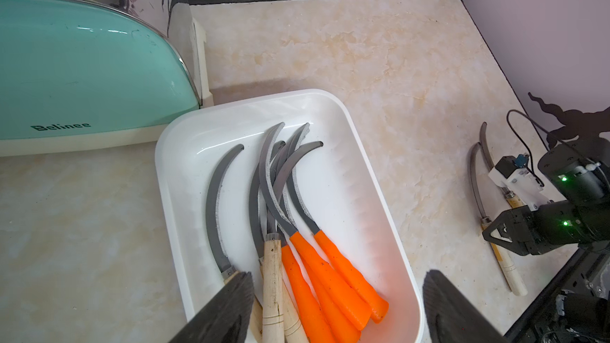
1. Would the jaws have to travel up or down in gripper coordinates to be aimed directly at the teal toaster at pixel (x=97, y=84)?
Move the gripper up.
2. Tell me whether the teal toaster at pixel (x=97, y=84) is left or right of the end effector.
Looks like left.
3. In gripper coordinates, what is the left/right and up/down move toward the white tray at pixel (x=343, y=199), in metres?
Move 0.014 m to the right and 0.148 m down.
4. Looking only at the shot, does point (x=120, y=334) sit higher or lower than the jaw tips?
Point (x=120, y=334) is lower in the shot.
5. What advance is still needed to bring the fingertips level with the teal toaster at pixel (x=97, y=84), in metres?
Around 0.150 m to go.
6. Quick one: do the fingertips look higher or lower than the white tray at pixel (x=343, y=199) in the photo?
The fingertips are lower in the photo.
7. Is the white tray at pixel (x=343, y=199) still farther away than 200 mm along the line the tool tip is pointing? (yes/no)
yes
